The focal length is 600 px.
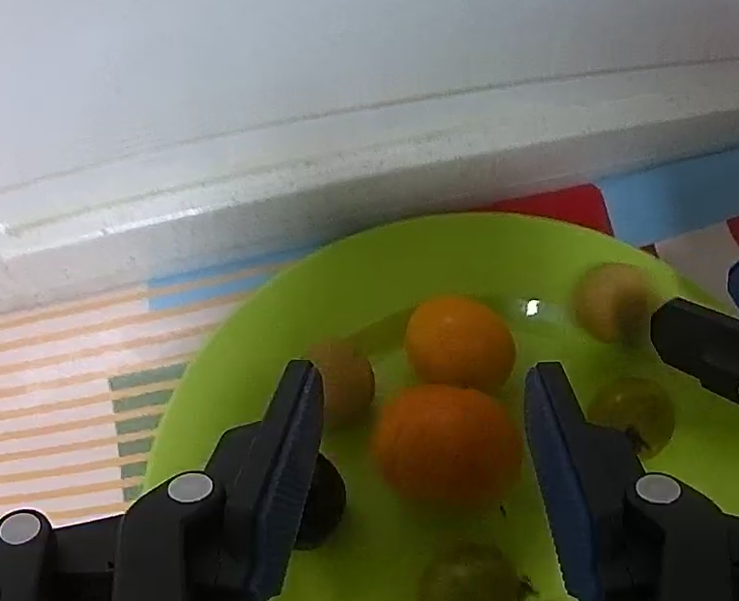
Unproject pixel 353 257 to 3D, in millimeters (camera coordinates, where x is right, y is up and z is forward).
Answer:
(-6, 15, 209)

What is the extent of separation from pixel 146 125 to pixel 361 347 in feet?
0.337

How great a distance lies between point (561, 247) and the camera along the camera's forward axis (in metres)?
0.211

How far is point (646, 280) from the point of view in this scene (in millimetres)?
196

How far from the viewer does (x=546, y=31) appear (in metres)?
0.192

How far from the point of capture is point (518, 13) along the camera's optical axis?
0.182 meters

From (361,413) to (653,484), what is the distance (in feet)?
0.387

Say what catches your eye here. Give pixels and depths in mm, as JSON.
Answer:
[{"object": "large orange", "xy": [448, 443], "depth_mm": 151}, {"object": "smaller orange", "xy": [460, 342], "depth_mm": 177}]

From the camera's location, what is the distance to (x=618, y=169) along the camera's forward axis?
0.238 m

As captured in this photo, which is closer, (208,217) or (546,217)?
(208,217)

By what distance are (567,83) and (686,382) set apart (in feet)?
0.403

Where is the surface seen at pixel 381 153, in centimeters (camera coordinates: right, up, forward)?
(0.4, 5.3, 21.0)

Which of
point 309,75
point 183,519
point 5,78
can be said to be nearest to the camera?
point 183,519

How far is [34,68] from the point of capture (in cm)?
15.1

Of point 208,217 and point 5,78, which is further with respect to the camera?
point 208,217

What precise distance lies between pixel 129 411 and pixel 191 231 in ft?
0.221

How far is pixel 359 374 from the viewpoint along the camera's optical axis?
183 millimetres

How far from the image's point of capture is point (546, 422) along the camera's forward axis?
9.8 cm
